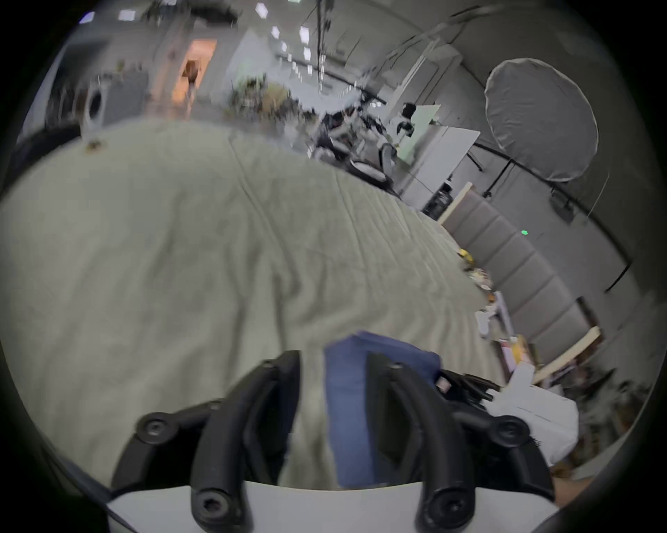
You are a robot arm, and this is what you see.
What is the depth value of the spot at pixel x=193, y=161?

~0.375 m

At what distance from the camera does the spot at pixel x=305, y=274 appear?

~0.296 m

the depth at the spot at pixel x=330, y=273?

~0.329 m

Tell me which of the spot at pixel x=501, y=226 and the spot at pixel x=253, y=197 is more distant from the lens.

The spot at pixel x=501, y=226

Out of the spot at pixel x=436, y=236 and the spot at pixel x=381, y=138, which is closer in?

The spot at pixel x=436, y=236

